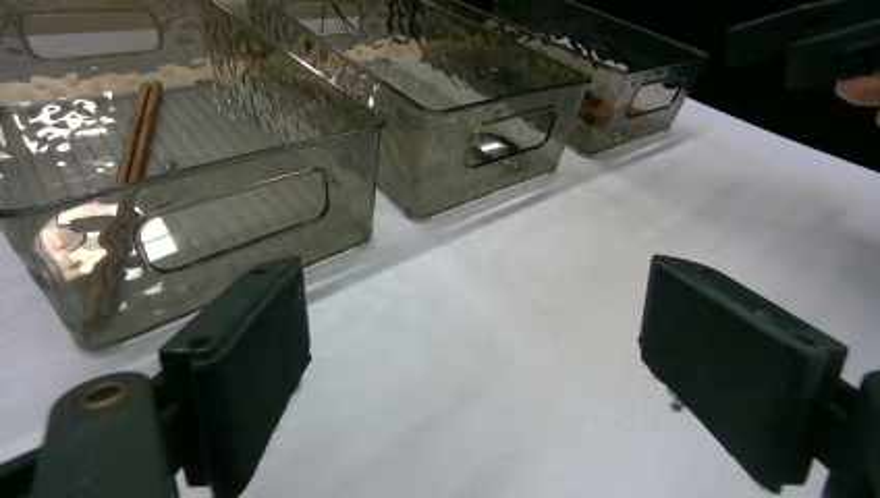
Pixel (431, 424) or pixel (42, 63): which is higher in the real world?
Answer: pixel (42, 63)
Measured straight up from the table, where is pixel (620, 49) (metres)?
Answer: about 0.053 m
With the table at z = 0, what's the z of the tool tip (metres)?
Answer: about 0.102 m
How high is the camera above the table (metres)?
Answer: about 0.179 m
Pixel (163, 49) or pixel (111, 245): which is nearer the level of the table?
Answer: pixel (163, 49)
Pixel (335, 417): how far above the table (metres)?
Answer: about 0.000 m
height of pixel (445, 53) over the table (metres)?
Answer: about 0.039 m
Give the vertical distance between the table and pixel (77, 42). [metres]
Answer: about 0.039 m
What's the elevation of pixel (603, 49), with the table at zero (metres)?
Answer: about 0.046 m
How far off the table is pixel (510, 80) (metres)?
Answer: about 0.047 m
